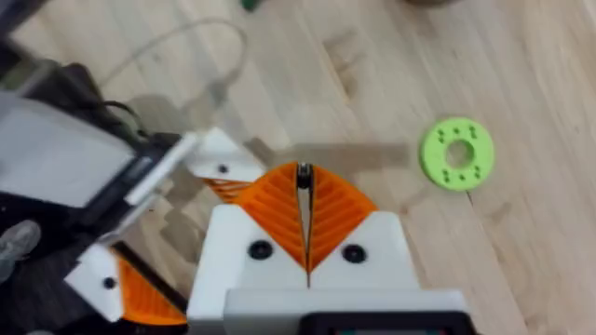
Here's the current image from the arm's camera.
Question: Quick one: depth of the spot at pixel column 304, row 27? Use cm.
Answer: 43.7 cm.

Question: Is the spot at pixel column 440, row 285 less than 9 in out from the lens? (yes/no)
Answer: No.

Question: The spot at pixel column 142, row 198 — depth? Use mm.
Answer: 256 mm.

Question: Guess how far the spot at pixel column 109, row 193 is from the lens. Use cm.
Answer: 25.1 cm.

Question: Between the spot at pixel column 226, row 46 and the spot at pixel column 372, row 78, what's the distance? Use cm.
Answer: 19.1 cm.

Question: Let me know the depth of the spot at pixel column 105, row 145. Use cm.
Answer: 22.7 cm.

